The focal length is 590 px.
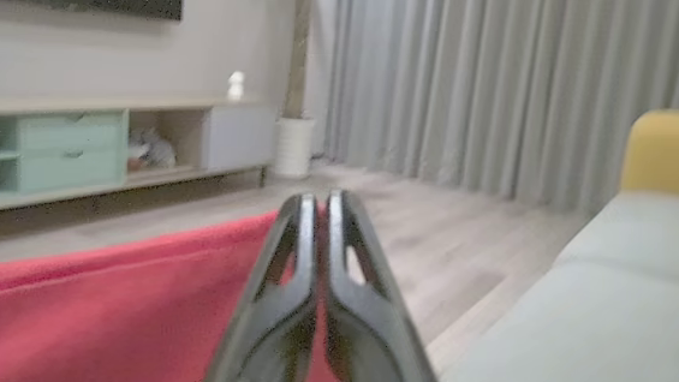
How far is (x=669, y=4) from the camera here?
121.42 inches

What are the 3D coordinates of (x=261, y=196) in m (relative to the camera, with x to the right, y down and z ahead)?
(-0.408, 0.027, 3.077)

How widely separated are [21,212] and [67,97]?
526mm

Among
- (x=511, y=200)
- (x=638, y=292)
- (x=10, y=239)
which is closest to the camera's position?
(x=638, y=292)

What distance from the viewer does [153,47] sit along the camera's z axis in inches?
112.56

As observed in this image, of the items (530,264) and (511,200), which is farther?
(511,200)

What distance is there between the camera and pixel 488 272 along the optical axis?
91.87 inches

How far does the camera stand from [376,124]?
4.029 metres

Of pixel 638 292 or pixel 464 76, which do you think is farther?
pixel 464 76

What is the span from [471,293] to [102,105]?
156.0 centimetres

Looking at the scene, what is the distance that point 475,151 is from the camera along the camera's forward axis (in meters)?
3.717

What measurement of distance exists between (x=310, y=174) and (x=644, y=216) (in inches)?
85.77

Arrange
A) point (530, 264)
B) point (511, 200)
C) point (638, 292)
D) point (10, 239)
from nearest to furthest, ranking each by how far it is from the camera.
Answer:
point (638, 292) → point (10, 239) → point (530, 264) → point (511, 200)

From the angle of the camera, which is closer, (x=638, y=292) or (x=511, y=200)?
(x=638, y=292)

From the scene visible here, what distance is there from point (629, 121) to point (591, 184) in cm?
39.7

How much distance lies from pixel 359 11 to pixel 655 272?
9.894ft

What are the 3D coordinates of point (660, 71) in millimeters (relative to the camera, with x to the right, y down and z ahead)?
(1694, -634, 3159)

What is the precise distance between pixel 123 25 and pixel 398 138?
194.3cm

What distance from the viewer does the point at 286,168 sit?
3534mm

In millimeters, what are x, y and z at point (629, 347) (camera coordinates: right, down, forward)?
(465, 252, 978)

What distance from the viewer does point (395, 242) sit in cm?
256.2

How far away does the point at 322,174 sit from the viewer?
378.5 centimetres

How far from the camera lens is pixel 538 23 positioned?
135.03 inches
